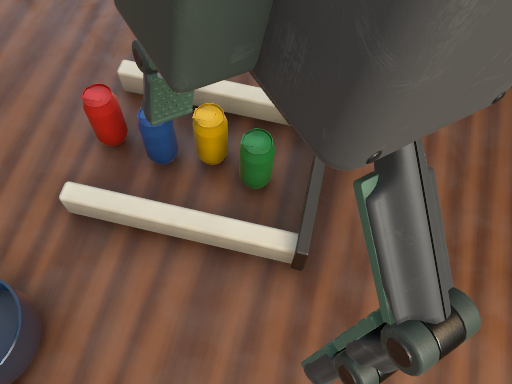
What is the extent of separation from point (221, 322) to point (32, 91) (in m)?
0.40

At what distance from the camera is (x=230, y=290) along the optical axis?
54.4 cm

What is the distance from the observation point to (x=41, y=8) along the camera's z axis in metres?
0.72

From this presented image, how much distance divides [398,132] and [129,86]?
0.60 metres

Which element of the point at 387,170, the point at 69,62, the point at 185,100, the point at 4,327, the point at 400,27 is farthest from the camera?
the point at 69,62

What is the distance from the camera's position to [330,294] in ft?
1.79

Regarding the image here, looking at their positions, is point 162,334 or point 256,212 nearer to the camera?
point 162,334

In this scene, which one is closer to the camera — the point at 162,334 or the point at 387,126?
the point at 387,126

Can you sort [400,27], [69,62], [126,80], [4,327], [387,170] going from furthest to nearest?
[69,62], [126,80], [4,327], [387,170], [400,27]

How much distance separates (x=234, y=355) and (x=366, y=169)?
0.914ft

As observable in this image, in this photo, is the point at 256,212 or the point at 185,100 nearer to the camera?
the point at 185,100

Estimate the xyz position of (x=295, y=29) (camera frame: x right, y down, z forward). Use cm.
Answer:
(0.8, -3.1, 9.3)

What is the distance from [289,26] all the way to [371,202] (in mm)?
51

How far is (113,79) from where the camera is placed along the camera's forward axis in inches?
26.38

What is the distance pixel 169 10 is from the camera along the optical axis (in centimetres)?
8.7

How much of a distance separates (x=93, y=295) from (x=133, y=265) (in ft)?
0.17

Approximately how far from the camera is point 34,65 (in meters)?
0.68

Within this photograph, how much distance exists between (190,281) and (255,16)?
477mm

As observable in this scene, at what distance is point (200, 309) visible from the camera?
0.53 m

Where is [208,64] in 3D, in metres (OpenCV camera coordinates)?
(-0.010, -0.026, 0.100)

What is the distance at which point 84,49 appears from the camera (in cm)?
69.2

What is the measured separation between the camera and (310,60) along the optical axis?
3.67 inches

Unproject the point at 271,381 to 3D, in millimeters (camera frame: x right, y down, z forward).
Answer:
(16, 195, 503)
